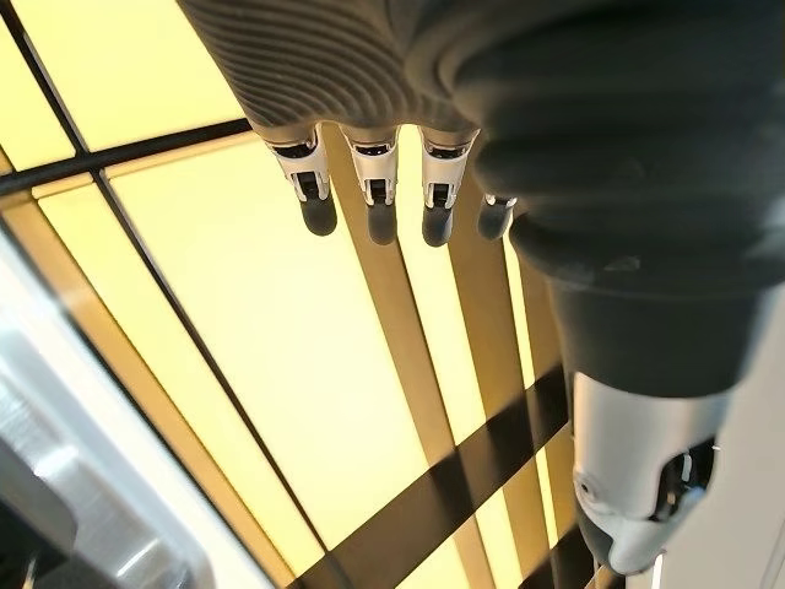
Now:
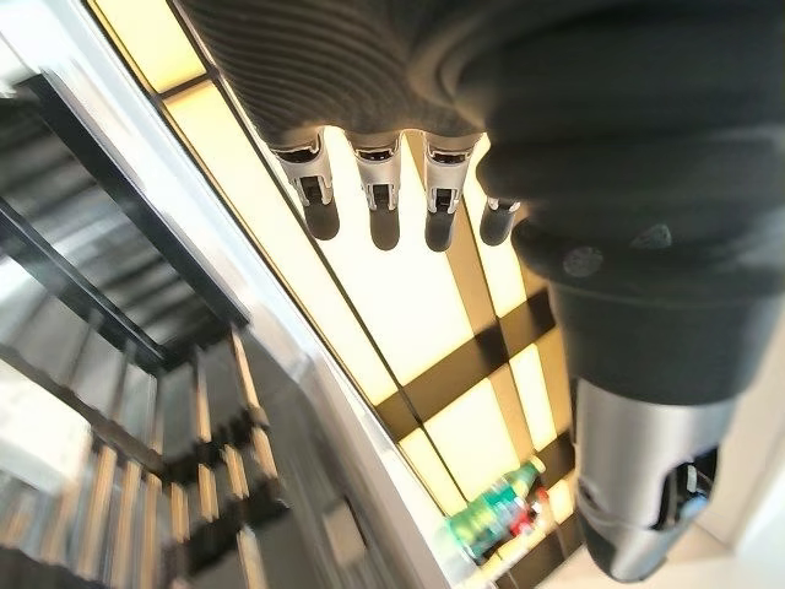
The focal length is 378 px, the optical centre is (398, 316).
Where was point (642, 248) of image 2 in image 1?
on the gripper
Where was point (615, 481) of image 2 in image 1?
on the gripper
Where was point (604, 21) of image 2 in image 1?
on the gripper
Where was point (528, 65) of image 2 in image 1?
on the gripper
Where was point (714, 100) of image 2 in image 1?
on the gripper
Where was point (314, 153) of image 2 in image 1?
on the gripper
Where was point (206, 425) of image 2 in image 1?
out of view
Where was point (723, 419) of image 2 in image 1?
on the gripper
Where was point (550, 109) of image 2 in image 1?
on the gripper
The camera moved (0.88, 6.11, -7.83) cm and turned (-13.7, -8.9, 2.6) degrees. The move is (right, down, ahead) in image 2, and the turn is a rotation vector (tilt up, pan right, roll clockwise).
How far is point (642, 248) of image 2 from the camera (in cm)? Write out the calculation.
Same point in image 1: it moves with the camera, so can't triangulate
Estimated depth ≈ 4.6 cm
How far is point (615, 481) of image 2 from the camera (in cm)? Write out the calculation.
Same point in image 1: it moves with the camera, so can't triangulate
Estimated depth ≈ 6.4 cm
